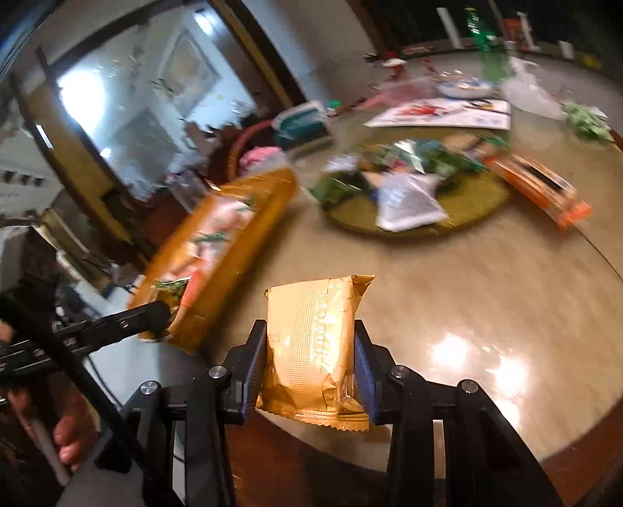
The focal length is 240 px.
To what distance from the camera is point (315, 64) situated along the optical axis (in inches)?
55.63

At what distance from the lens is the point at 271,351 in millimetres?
106

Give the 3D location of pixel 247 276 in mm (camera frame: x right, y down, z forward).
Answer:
(-90, 18, 347)

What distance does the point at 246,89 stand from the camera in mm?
1430

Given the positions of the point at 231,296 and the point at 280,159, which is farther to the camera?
the point at 280,159

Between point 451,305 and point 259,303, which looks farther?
point 259,303

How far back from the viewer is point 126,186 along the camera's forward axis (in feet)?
3.26

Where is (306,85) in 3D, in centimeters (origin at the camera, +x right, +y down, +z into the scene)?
(-2.1, -149.6, 161.7)

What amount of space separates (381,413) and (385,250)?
21.1 cm

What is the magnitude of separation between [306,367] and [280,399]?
23mm

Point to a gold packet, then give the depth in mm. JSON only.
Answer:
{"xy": [311, 346], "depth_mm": 99}

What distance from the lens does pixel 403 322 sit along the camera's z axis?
0.19 m

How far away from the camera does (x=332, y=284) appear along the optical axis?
4.47 inches

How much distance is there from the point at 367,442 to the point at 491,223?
0.24 m

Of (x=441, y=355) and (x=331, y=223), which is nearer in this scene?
(x=441, y=355)

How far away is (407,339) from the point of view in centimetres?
17.9

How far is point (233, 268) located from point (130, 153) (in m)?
4.00

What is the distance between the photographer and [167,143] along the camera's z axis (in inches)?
118.39
